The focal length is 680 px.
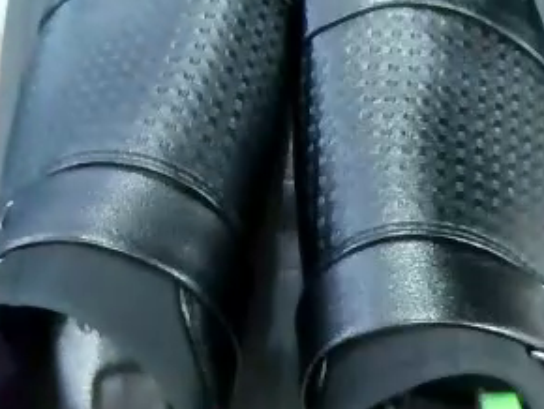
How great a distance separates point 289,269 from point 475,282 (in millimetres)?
90

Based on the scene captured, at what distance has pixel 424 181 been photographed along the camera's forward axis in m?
0.167

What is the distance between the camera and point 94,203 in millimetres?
159

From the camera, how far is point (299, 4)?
0.209m

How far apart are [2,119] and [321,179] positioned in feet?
0.439

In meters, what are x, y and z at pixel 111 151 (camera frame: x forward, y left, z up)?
(0.170, 0.041, 0.014)

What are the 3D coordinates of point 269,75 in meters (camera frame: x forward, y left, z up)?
(0.195, 0.001, 0.037)

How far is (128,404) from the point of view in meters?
0.177

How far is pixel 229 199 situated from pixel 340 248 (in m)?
0.032

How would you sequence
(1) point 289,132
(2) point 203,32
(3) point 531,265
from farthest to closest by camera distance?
(1) point 289,132, (2) point 203,32, (3) point 531,265

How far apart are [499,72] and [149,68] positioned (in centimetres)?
9.8

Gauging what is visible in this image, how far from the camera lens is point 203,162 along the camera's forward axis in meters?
0.174

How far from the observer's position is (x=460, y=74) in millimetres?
181

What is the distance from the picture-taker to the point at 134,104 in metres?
0.177

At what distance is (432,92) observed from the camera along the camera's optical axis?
0.178 metres

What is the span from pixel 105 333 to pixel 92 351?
0.041 meters

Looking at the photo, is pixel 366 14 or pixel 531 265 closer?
pixel 531 265

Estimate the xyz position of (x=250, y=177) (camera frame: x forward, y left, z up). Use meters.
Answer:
(0.185, 0.006, 0.007)

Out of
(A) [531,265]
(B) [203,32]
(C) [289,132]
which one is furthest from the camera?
(C) [289,132]

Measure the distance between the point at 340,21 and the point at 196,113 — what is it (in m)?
0.052

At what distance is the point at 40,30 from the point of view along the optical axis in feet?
0.707

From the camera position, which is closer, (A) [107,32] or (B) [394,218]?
(B) [394,218]

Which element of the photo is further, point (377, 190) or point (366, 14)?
point (366, 14)
